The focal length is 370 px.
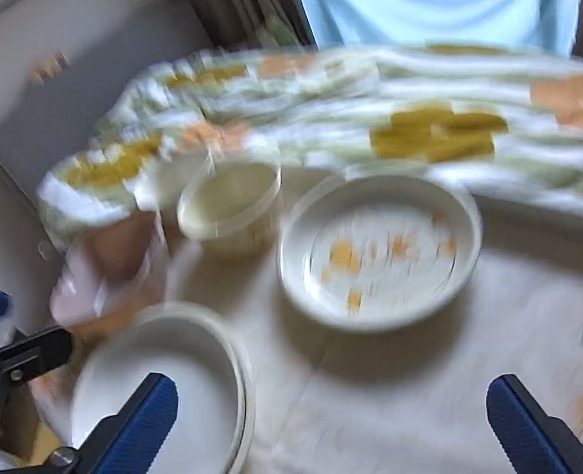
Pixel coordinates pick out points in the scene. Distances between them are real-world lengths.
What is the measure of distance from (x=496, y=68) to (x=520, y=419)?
1.01 meters

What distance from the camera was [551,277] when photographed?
9.62 inches

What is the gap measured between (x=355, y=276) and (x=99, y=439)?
0.864 ft

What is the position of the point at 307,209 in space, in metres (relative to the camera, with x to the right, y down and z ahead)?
(0.016, -0.027, 0.361)

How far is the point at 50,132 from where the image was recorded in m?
1.00

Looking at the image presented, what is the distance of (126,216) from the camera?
0.41 metres

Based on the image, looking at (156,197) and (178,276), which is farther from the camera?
(156,197)

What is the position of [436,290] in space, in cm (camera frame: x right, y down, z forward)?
(11.6, 4.2, 27.7)

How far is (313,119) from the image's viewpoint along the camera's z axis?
893 millimetres

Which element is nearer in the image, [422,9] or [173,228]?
[173,228]

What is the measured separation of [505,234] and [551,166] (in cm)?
39.8

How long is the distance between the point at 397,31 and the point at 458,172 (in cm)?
97.9

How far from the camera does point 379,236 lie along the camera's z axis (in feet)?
1.09

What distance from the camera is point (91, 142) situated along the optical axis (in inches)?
43.37

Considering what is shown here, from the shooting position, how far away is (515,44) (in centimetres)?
105.7

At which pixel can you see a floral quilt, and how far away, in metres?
(539, 129), 0.621 metres

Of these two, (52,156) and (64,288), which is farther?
(52,156)

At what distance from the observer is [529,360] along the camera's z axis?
21.1 cm
